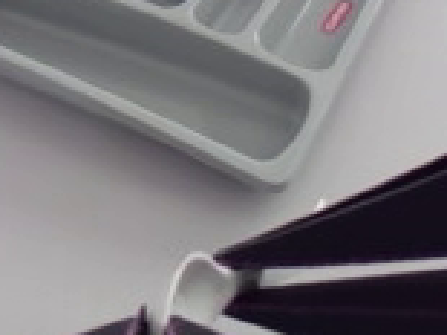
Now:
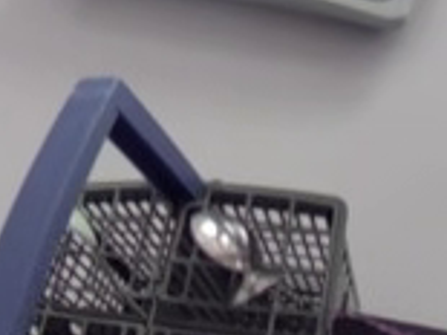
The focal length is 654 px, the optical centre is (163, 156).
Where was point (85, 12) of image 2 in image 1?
out of view
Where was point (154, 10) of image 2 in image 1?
[13, 112]
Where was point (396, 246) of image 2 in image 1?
out of view
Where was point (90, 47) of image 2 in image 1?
out of view
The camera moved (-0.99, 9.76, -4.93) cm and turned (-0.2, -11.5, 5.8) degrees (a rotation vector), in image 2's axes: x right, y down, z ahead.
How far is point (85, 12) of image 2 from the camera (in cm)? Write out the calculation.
Match in image 1: out of view, so can't triangulate
Depth ≈ 58.5 cm
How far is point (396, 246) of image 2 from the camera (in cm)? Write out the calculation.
Match in image 1: out of view, so can't triangulate
Depth ≈ 36.7 cm
